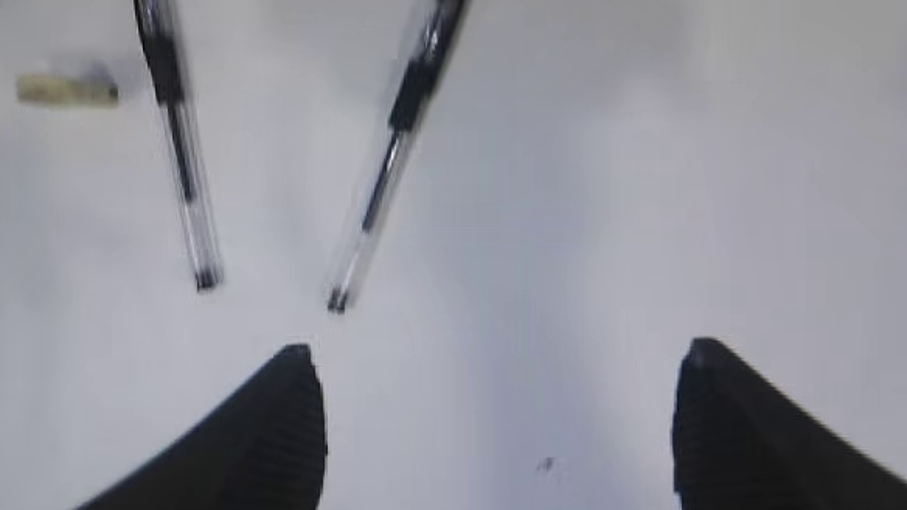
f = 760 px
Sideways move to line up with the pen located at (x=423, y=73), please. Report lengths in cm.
Approximately 2.4 cm to the left.
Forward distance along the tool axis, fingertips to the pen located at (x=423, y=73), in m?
That'd be 0.198 m.
